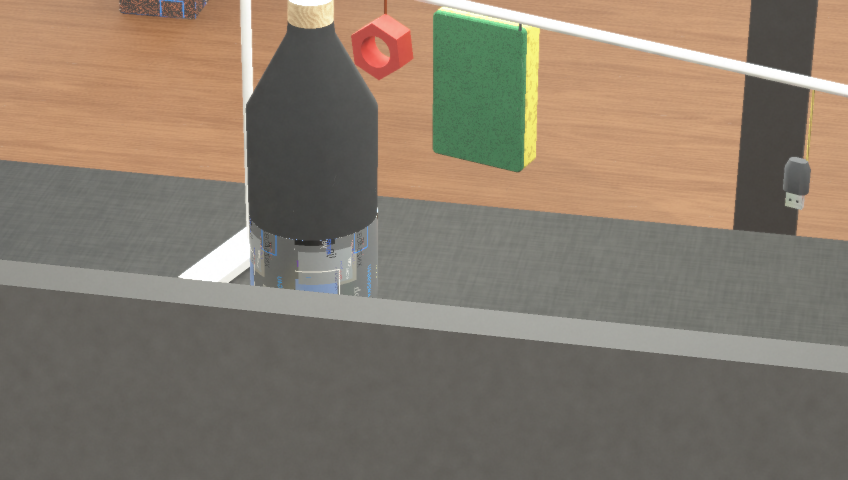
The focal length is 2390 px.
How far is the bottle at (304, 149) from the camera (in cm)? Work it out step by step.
Actual size ≈ 8.6 cm
Edge pixels: (247, 149), (377, 149)
Size in pixels = 377 - 247 = 130 px
Depth = focal length * actual size / size in pixels = 2390 * 8.6 / 130 = 158.1 cm
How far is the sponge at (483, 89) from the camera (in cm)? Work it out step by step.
Actual size ≈ 7.7 cm
Edge pixels: (433, 88), (537, 91)
Size in pixels = sqrt((537 - 433)^2 + (91 - 88)^2) = 104 px
Depth = focal length * actual size / size in pixels = 2390 * 7.7 / 104 = 177.0 cm
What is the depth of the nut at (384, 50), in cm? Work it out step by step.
Actual size ≈ 3.8 cm
Edge pixels: (368, 24), (395, 69)
Size in pixels = sqrt((395 - 368)^2 + (69 - 24)^2) = 52 px
Depth = focal length * actual size / size in pixels = 2390 * 3.8 / 52 = 174.7 cm
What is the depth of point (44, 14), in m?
4.103
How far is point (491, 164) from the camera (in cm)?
174.8
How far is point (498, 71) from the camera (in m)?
1.711
